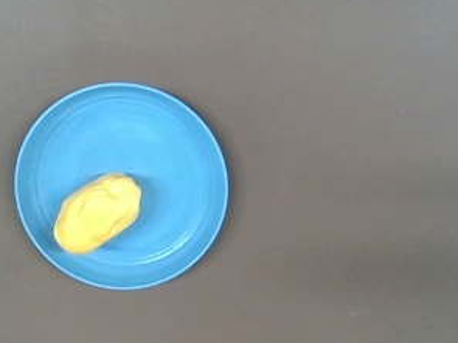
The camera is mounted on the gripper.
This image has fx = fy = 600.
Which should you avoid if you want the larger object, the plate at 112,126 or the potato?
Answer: the potato
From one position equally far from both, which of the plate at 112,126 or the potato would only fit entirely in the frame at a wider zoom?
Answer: the plate
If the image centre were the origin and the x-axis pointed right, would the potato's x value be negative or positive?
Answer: negative
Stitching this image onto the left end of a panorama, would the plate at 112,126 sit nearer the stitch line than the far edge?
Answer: no
